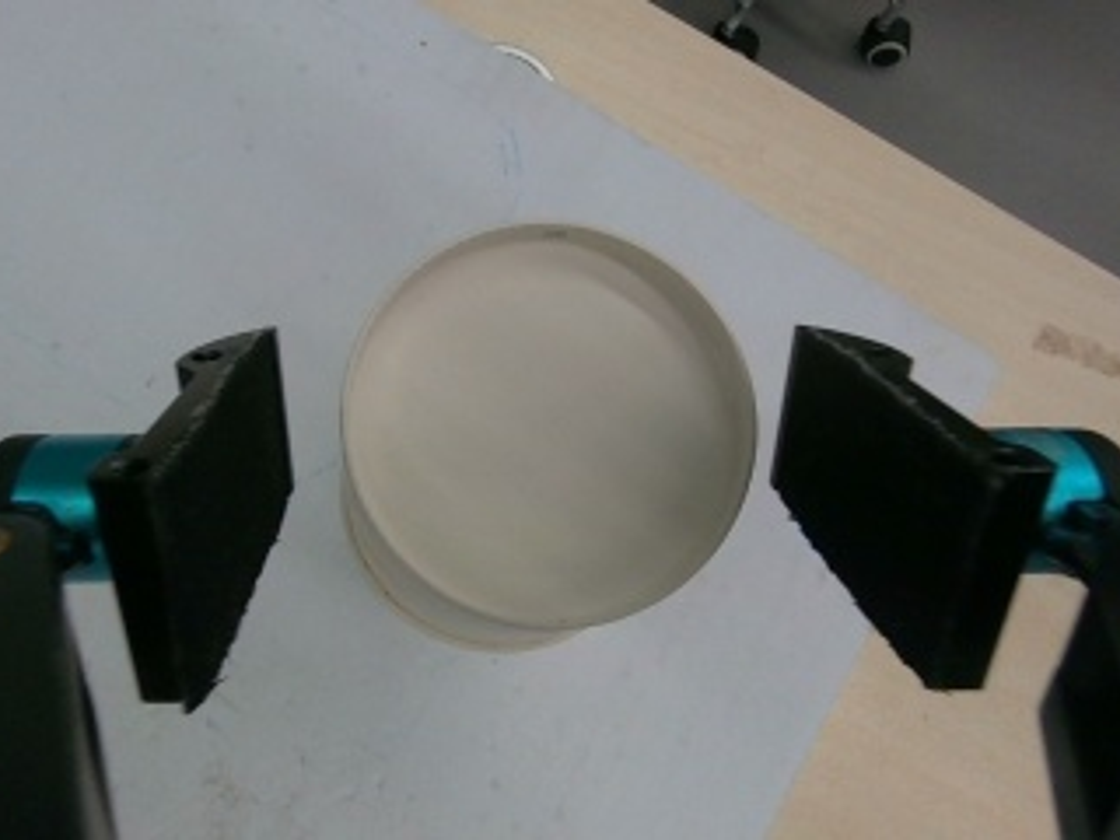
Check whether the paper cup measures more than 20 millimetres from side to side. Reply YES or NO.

YES

